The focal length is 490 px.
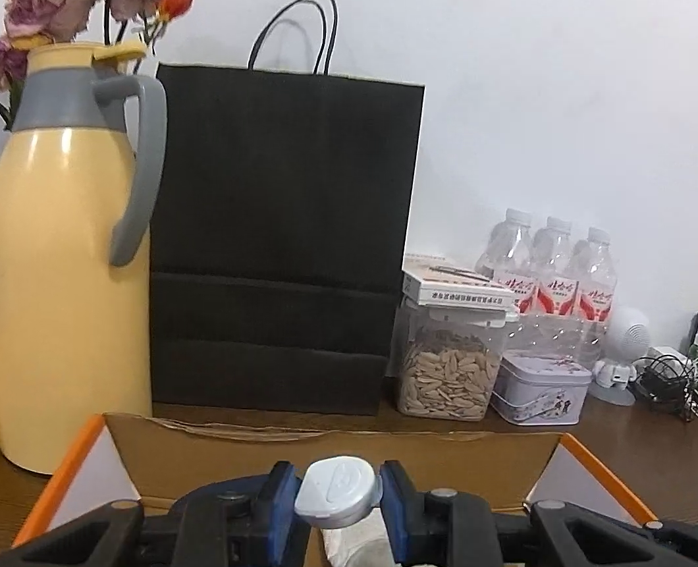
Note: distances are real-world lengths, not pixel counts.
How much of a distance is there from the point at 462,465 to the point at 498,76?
0.471 meters

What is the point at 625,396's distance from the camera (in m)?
0.610

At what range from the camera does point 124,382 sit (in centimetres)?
33.2

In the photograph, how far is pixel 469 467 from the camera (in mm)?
322

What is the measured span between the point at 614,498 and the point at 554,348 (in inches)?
13.35

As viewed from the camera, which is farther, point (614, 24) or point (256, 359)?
point (614, 24)

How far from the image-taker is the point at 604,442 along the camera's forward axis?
48.0 cm

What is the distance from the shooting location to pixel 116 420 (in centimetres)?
27.6

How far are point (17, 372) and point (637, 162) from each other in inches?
30.19

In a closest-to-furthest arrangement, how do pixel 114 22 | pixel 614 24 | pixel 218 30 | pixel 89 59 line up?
1. pixel 89 59
2. pixel 114 22
3. pixel 218 30
4. pixel 614 24

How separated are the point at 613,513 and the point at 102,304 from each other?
363 mm

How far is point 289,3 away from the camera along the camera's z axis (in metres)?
0.508

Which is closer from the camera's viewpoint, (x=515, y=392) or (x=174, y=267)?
(x=174, y=267)

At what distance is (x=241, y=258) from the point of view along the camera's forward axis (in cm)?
45.2

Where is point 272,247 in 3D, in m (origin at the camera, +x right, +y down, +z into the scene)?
(-0.070, -0.034, 0.454)

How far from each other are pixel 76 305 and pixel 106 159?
101 mm

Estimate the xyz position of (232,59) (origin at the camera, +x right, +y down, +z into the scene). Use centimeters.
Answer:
(-12.9, -25.9, 51.1)

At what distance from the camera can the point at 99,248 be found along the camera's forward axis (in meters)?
0.296

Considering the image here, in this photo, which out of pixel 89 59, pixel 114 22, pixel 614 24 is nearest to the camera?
pixel 89 59

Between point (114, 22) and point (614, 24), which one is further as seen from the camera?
point (614, 24)

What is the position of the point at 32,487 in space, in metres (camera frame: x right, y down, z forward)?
(-0.233, 0.141, 0.282)

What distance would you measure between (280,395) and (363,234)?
17.5cm

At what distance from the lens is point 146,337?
1.185 ft
